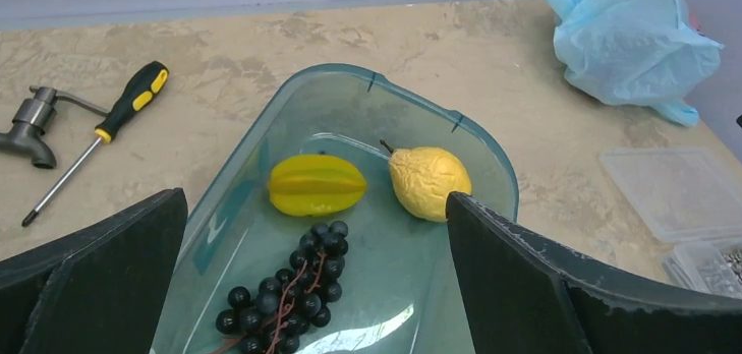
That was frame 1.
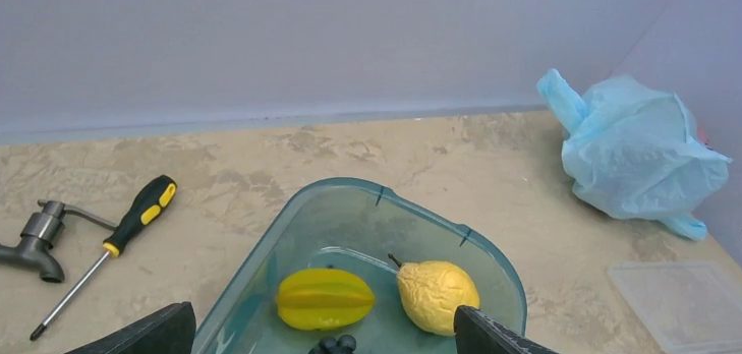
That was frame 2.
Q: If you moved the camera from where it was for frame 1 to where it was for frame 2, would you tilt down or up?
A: up
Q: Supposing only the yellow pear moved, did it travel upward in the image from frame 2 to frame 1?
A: yes
